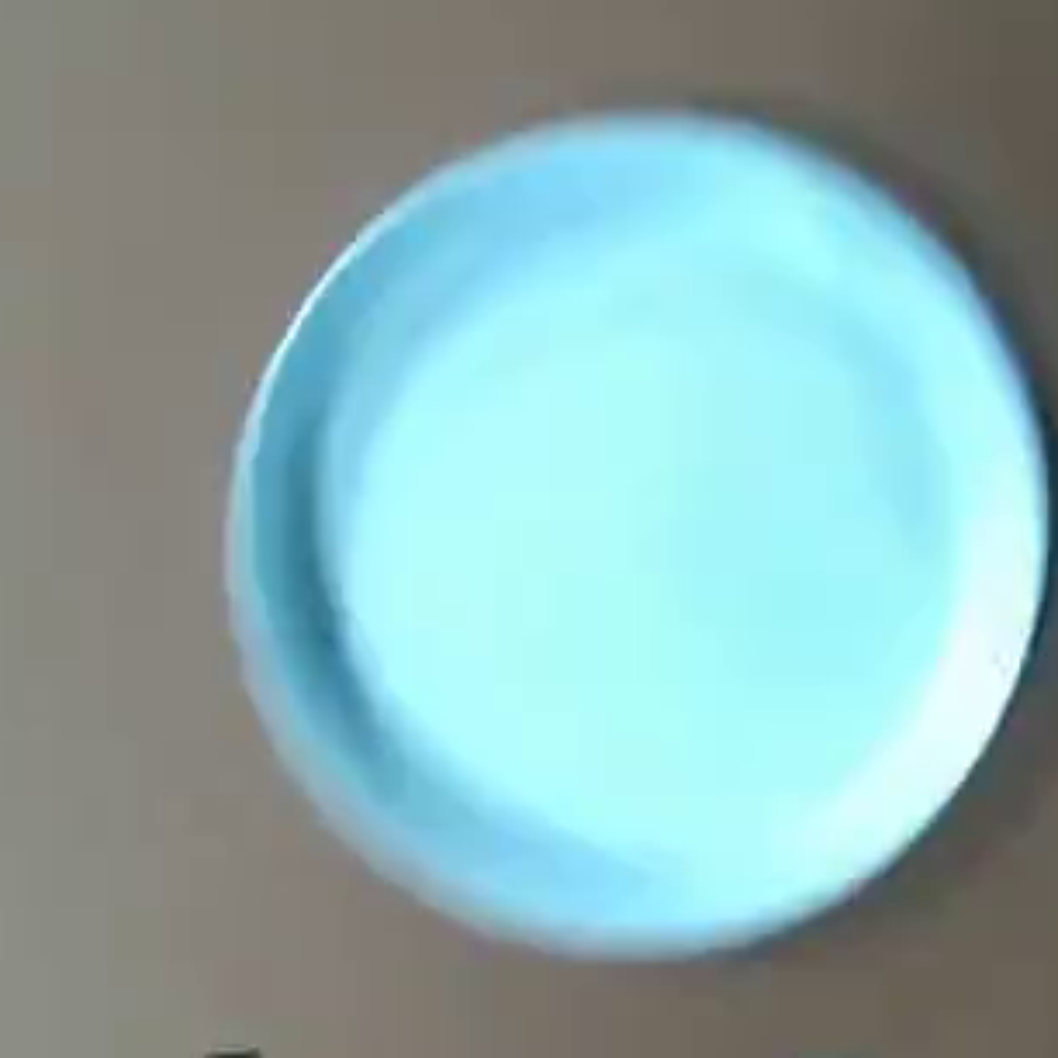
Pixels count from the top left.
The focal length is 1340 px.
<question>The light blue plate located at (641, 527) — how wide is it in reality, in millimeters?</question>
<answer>Approx. 189 mm.</answer>
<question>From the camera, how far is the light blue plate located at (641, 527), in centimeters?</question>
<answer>Approx. 32.0 cm.</answer>
